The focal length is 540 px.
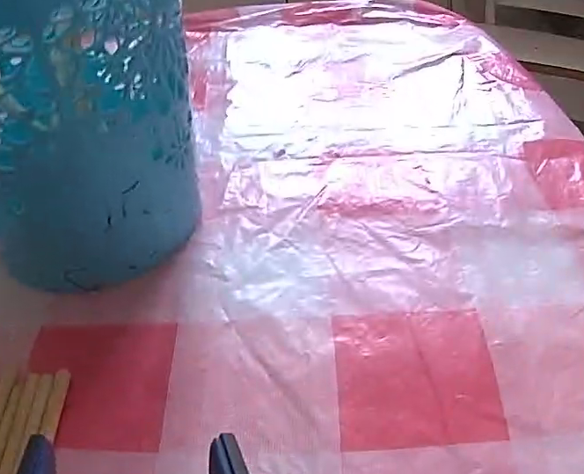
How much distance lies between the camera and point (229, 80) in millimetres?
347

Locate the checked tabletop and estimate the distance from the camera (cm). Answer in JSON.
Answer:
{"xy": [438, 347], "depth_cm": 18.5}

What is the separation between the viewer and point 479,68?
0.344 metres

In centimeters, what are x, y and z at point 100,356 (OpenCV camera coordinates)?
(-6.9, 4.4, 18.5)

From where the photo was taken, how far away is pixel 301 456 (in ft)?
0.508

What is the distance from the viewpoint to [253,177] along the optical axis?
0.874ft

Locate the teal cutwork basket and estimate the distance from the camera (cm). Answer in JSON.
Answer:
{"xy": [42, 83], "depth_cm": 14.7}

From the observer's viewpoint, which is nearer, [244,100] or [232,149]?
[232,149]

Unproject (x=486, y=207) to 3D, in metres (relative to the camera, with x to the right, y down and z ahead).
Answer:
(0.092, -0.016, 0.241)

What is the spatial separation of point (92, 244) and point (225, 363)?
0.225 ft

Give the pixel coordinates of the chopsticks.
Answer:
(18, 435)

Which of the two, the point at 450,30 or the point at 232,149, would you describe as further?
the point at 450,30

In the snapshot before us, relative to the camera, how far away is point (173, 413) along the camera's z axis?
6.57 inches

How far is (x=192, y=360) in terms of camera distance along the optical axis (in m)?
0.184

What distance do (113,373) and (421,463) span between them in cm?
11.0

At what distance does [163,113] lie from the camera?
18.9cm

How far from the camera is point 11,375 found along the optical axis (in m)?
0.177

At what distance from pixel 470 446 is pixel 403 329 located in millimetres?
51

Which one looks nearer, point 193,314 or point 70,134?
point 70,134

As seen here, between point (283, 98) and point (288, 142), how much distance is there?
1.91 inches
